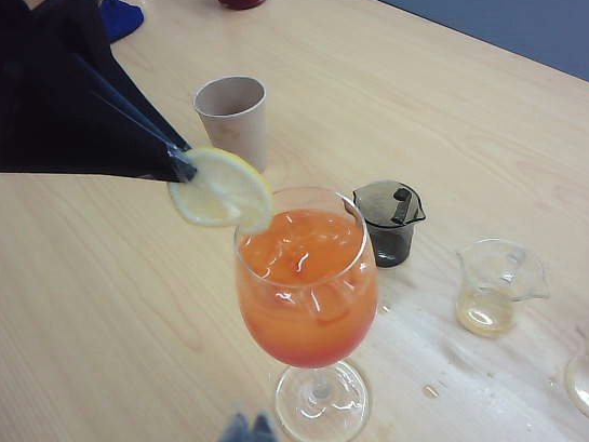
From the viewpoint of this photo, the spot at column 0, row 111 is 18.3 cm away.
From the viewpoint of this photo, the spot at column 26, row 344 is 44.4 cm away.
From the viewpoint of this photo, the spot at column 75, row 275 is 49.3 cm away.
